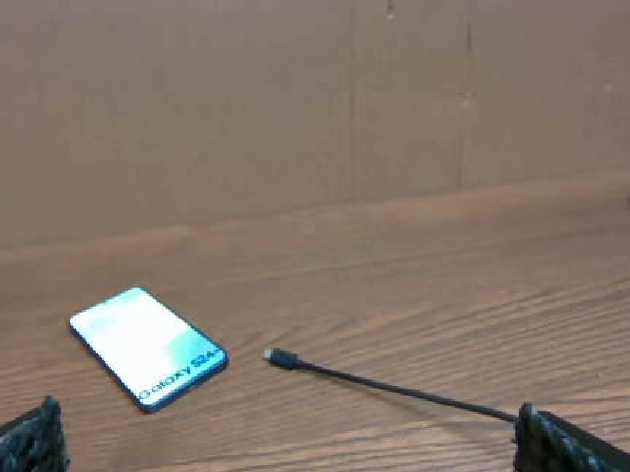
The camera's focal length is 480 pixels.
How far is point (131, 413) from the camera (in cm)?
33.8
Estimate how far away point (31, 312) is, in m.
0.466
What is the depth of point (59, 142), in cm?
56.6
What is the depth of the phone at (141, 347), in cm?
40.3
